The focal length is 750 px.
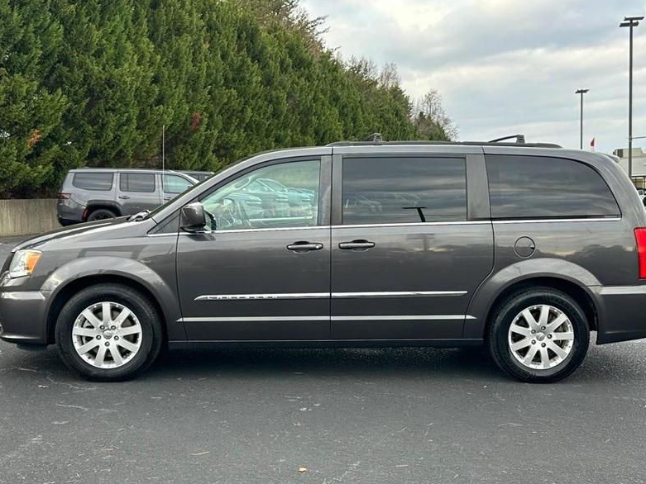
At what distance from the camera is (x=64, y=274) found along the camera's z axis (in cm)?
554

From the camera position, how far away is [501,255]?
5.55m

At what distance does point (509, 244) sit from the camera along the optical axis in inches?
219

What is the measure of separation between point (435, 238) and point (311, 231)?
3.04 feet

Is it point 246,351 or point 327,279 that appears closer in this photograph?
point 327,279

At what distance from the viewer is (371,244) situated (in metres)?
5.53

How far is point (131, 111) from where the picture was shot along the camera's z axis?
898 inches

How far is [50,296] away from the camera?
5558 mm

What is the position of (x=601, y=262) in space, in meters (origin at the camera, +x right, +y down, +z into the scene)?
(2.09, 0.15, 5.54)

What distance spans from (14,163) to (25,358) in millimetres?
14413

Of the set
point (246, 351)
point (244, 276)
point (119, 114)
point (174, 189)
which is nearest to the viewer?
point (244, 276)

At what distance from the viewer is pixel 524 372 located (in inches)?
219

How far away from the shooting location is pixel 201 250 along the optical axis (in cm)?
555

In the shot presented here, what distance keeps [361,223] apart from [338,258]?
1.05 feet

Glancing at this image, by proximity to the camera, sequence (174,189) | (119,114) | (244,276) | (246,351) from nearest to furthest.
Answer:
(244,276), (246,351), (174,189), (119,114)

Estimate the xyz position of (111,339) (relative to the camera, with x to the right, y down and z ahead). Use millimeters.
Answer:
(-1579, 725, 5597)

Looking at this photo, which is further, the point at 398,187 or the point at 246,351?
the point at 246,351

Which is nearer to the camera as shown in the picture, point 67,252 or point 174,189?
point 67,252

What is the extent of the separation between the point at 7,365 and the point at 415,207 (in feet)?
11.6

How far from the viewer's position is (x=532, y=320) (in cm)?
559

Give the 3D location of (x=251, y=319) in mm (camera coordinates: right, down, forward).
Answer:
(-528, 575, 5552)

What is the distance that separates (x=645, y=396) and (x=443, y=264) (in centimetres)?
172

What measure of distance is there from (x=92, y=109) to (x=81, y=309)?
18.0 metres
